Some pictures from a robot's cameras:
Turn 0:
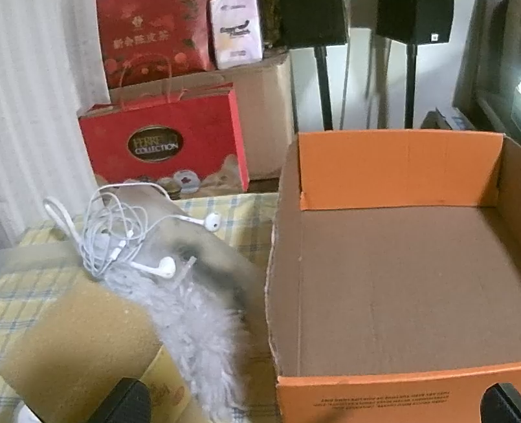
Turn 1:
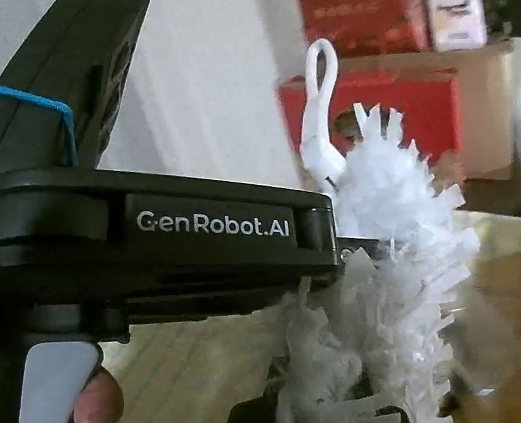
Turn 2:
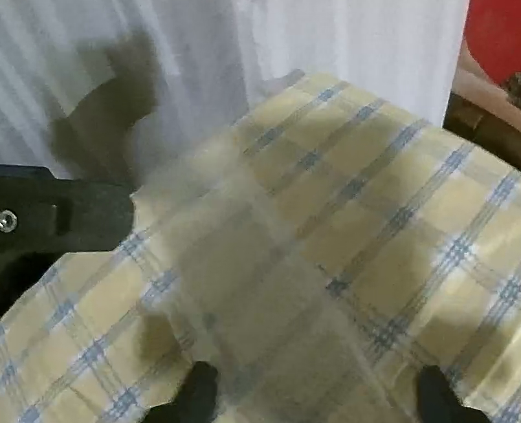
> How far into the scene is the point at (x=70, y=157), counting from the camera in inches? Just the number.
13.9
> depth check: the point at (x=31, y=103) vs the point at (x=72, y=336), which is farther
point at (x=31, y=103)
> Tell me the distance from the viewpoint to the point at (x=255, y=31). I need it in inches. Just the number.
9.0
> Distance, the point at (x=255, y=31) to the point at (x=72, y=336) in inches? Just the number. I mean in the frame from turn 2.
7.7
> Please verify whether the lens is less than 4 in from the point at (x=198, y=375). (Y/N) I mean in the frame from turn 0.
N
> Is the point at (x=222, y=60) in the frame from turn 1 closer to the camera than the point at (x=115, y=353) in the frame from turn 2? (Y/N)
N
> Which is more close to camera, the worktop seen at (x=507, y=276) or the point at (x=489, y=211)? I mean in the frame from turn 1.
worktop seen at (x=507, y=276)
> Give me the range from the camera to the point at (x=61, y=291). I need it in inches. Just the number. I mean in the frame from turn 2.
7.2
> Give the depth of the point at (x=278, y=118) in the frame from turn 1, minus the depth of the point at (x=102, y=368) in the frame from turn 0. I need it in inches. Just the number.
18.3
